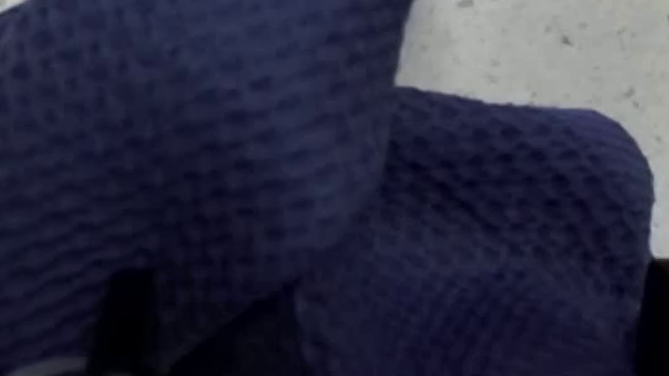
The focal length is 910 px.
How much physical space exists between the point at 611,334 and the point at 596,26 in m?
0.080

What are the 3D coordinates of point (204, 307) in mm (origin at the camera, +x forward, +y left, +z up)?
(142, 21, -19)

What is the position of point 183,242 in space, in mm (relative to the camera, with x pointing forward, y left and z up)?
(139, 24, -8)

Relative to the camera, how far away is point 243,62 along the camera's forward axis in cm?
13.1

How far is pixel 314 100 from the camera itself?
136mm

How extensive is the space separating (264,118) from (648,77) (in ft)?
0.401

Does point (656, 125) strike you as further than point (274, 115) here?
Yes

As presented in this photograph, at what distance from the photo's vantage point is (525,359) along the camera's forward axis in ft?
0.533

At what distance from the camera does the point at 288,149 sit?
13.5cm

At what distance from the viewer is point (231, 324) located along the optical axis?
0.480ft

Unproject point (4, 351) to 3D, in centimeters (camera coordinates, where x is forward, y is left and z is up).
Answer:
(13.8, 5.2, -2.6)

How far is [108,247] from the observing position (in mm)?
138

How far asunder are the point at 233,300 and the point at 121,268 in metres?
0.018

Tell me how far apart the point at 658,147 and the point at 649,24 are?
0.030 meters

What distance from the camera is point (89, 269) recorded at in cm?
13.8

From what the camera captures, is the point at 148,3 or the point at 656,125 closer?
the point at 148,3

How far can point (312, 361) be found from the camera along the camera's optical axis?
0.478 feet

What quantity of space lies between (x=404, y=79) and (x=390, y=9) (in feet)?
0.234

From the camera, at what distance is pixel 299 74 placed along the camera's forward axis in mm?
135

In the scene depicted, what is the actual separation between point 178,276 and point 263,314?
0.051 feet
